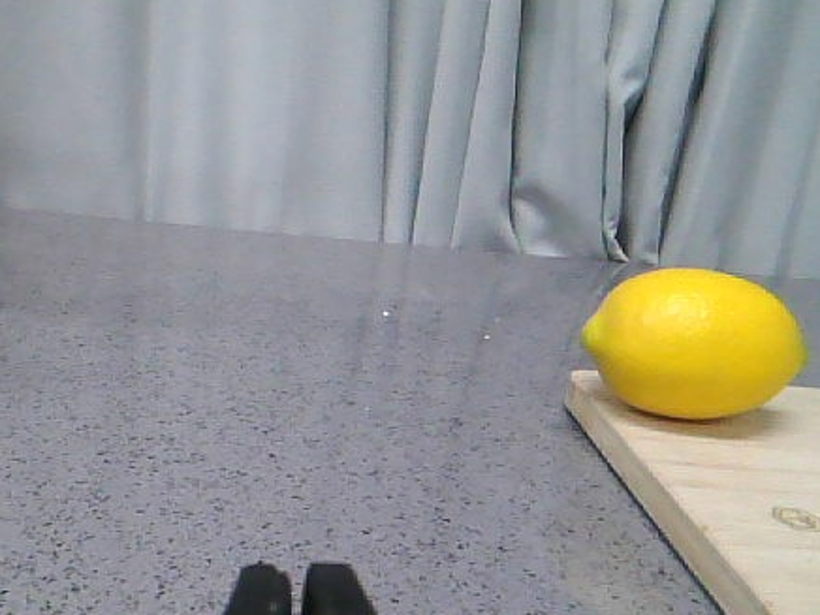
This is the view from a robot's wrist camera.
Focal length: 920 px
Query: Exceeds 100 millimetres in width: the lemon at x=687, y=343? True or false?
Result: False
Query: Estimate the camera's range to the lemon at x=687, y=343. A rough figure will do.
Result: 375 millimetres
